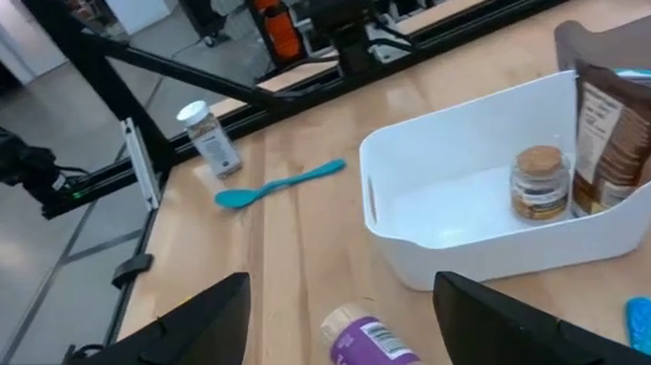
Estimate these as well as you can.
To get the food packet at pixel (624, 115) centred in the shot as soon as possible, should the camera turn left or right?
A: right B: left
A: right
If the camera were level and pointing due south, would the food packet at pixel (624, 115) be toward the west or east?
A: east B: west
B: west
